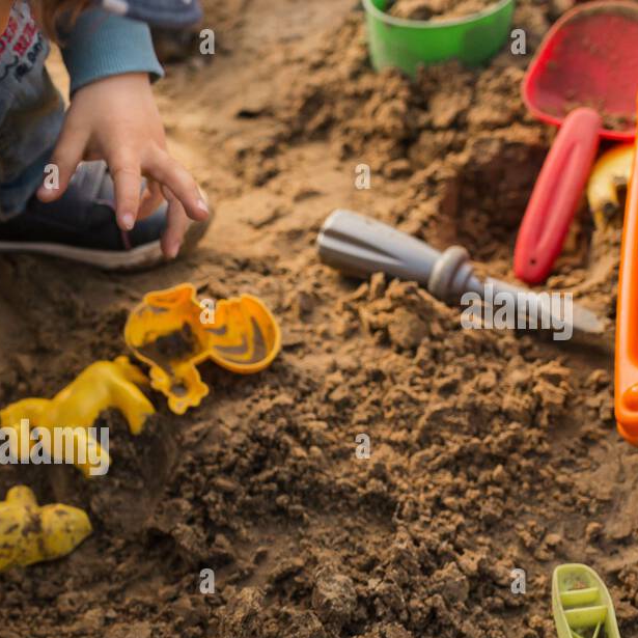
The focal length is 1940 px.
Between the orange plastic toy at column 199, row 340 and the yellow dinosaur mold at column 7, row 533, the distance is 165 mm.
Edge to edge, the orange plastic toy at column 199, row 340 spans 67 mm.
